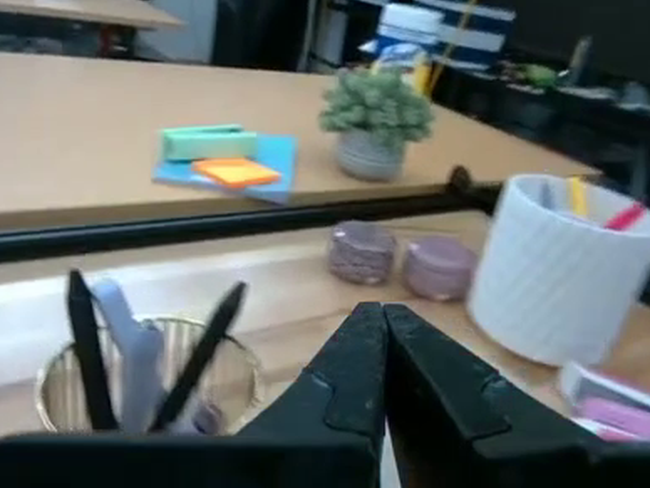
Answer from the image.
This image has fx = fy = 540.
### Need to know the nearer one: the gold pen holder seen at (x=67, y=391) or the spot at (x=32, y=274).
The gold pen holder seen at (x=67, y=391)

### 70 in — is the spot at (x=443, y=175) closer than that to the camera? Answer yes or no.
Yes

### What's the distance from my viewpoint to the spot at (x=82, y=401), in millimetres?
205 mm

